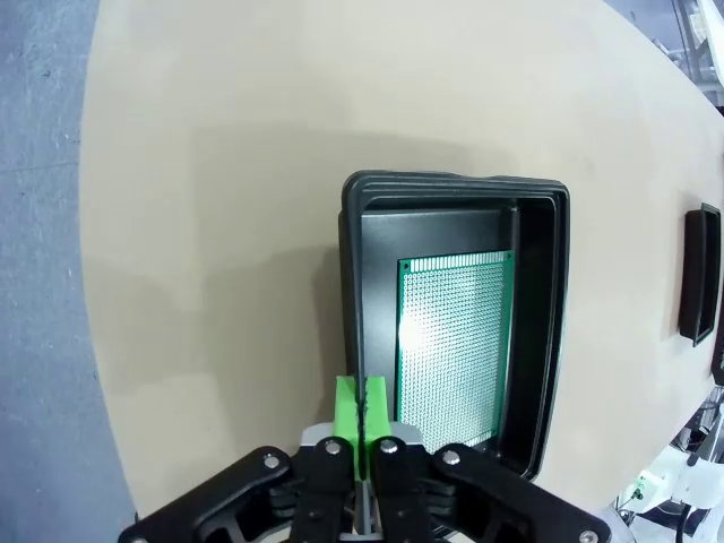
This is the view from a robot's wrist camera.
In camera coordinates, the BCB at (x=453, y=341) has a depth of 7.5 inches.
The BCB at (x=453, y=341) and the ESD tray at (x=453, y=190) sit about 3.1 inches from each other.
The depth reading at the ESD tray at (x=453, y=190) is 5.6 inches.
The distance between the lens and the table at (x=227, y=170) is 6.3 inches.
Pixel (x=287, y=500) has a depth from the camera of 3.8 inches.
